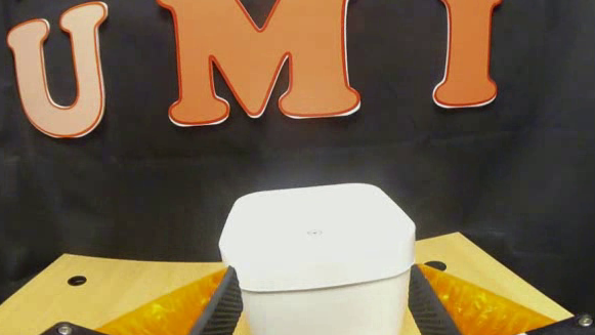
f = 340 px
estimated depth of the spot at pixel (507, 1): 49 centimeters
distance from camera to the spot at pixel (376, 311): 31 centimeters
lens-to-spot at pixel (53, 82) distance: 52 centimeters
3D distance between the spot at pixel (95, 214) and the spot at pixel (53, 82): 35 centimeters
